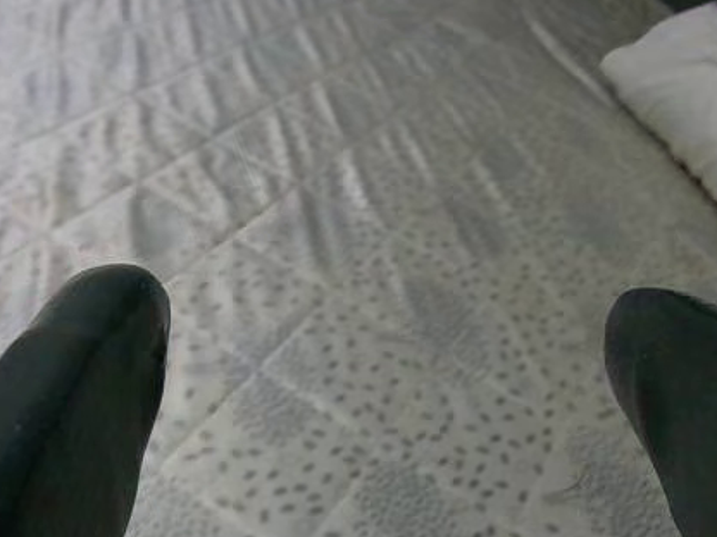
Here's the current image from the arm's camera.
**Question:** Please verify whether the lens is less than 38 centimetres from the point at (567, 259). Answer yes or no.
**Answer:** No.

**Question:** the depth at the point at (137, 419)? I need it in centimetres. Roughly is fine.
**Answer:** Approximately 9 centimetres.

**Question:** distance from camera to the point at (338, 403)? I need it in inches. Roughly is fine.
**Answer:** Approximately 19 inches.

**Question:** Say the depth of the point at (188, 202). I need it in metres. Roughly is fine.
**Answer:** Approximately 0.59 metres.

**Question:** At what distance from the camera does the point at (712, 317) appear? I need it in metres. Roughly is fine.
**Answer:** Approximately 0.09 metres.

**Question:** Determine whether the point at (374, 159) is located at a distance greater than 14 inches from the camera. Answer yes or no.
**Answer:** Yes.

